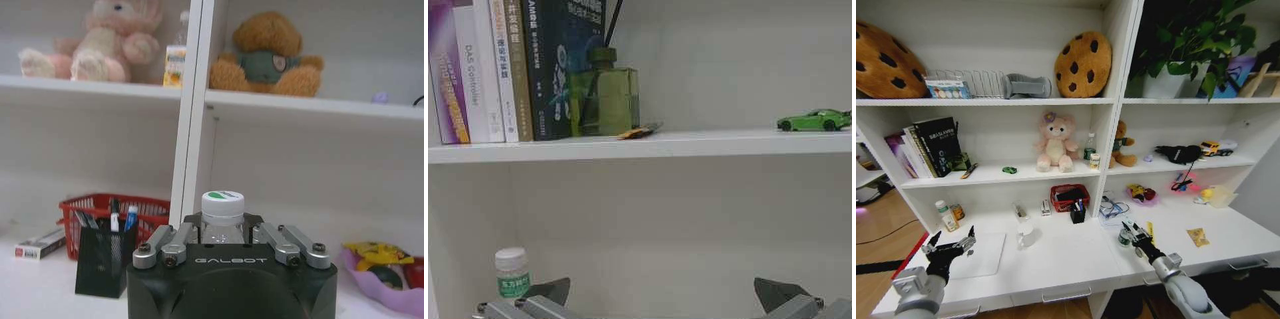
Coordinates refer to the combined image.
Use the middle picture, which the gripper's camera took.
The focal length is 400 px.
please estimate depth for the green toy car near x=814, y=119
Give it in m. Roughly 0.451 metres.
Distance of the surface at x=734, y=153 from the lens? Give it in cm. Roughly 42.0 centimetres.
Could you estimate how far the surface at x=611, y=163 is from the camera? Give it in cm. Roughly 68.8 centimetres.
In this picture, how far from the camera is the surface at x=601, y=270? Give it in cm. Roughly 71.8 centimetres.
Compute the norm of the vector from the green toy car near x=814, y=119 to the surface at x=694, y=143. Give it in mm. Roughly 145 millimetres.
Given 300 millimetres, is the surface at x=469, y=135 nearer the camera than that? No.
